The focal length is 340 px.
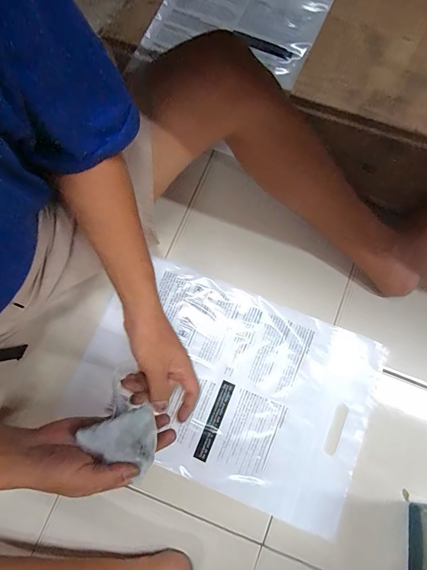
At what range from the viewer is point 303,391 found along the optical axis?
0.52 m

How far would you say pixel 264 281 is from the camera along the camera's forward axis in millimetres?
608

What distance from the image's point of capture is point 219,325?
0.55 metres

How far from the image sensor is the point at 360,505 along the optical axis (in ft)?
1.62

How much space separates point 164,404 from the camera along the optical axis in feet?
1.26

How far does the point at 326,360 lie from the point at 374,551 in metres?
0.28

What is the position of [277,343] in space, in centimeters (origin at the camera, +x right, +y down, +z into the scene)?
(10.3, 9.6, 53.9)

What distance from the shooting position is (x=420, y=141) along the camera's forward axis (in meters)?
0.61

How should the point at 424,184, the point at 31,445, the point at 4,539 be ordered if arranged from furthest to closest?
the point at 424,184 → the point at 4,539 → the point at 31,445

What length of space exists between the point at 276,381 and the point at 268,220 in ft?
0.87

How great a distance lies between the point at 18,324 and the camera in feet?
1.46

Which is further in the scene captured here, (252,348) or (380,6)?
(380,6)

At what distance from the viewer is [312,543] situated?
0.48m

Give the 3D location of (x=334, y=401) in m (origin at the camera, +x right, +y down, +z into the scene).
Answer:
(0.189, 0.182, 0.516)

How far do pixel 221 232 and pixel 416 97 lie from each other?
1.412ft

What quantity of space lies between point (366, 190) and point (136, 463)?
540 millimetres

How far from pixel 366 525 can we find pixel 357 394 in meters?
0.19

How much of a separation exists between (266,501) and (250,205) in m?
0.46

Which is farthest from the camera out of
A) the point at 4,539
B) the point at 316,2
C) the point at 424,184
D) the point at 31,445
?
the point at 316,2

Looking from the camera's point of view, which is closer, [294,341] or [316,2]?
[294,341]

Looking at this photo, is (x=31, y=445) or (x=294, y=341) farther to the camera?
(x=294, y=341)

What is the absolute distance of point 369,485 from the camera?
0.50m

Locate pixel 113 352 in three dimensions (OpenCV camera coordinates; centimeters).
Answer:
(-16.0, 10.9, 53.5)
